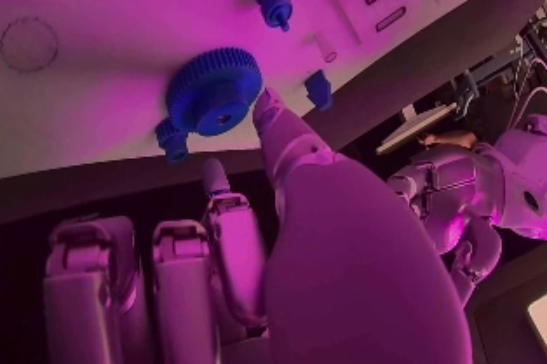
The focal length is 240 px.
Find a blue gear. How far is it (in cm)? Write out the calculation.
Position in the image: (215, 89)
Edge pixels: (170, 114), (259, 70)
Apparent size = sqrt((259 - 170)^2 + (114 - 70)^2) = 99 px
Physical size ≈ 5.7 cm
Distance from the camera = focal length * physical size / apparent size = 240 * 5.7 / 99 = 13.8 cm
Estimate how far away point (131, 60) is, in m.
0.091
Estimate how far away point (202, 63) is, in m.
0.114
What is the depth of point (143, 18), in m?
0.076
